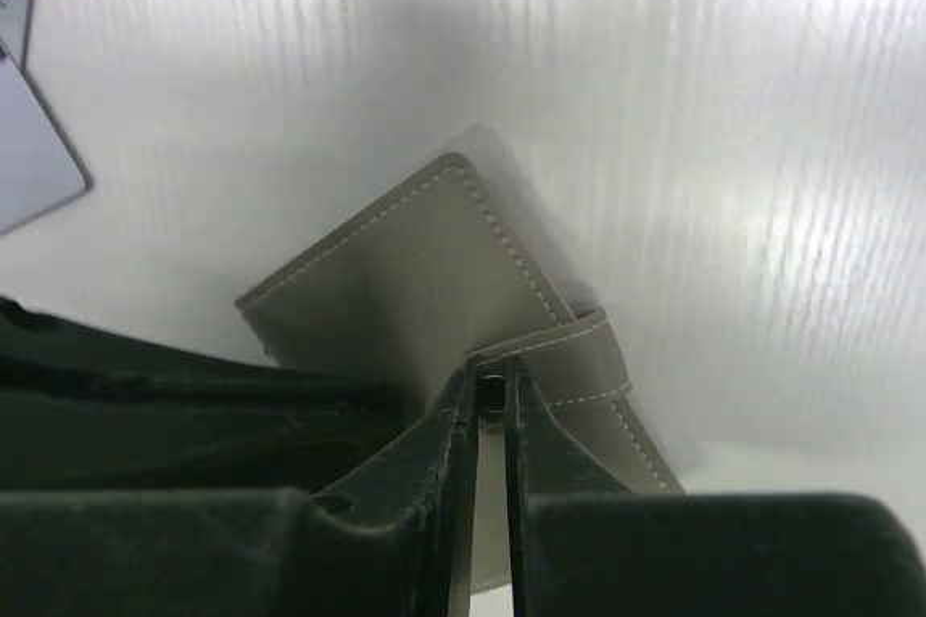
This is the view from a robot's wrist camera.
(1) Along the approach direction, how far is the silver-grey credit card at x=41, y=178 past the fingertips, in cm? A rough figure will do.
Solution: 6
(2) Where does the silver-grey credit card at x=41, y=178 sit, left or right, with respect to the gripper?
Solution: left
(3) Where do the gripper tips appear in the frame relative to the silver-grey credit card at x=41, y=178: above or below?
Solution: below
